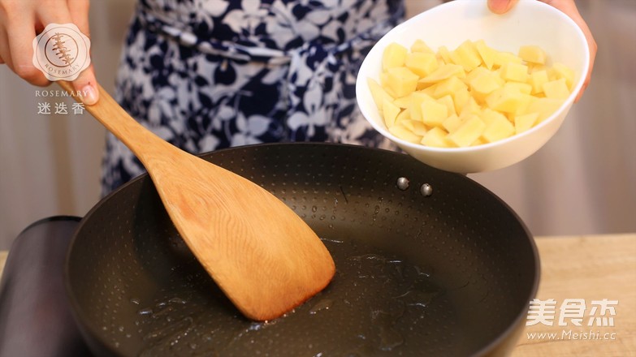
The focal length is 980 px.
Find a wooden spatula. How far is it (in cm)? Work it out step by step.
Location: (227, 222)
Endpoints: (58, 81), (312, 295)
Apparent size = sqrt((312 - 58)**2 + (295 - 81)**2) = 332 px
Actual size ~ 23.0 cm
Distance = focal length * actual size / apparent size = 980 * 23.0 / 332 = 67.9 cm
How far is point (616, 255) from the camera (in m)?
0.780
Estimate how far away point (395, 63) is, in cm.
69.1
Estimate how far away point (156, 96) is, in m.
0.838
